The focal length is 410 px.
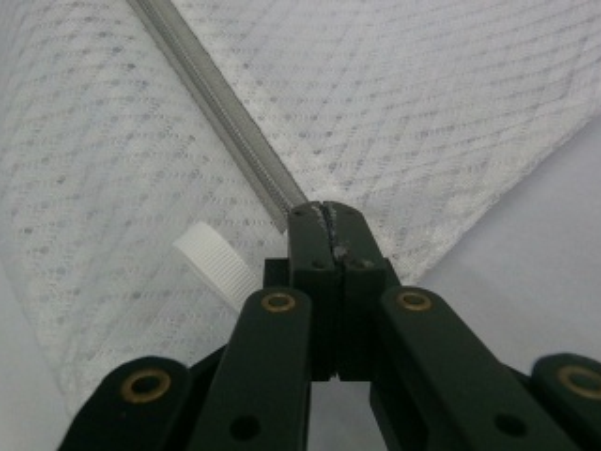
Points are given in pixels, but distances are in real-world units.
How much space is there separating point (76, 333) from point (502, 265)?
10.6cm

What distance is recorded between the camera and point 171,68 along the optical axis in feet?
0.43

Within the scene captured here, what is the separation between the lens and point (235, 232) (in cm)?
10.1

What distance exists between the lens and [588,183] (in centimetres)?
10.7

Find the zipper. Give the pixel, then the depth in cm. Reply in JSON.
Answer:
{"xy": [220, 113], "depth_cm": 11.8}

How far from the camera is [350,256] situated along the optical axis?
7.7cm

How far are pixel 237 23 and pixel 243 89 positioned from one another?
0.04 m

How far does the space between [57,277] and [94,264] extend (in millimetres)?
10

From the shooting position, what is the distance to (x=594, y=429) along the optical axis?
48 mm

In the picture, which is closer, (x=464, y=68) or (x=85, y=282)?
(x=85, y=282)

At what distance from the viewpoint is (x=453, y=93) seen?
0.12 m

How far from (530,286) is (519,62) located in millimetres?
68

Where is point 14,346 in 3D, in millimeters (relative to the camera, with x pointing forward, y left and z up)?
(119, 85, -36)

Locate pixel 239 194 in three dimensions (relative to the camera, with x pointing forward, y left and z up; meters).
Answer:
(0.104, 0.016, 0.008)

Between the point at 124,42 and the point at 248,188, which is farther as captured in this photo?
the point at 124,42

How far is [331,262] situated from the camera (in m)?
0.08

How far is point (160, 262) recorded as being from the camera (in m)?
0.10
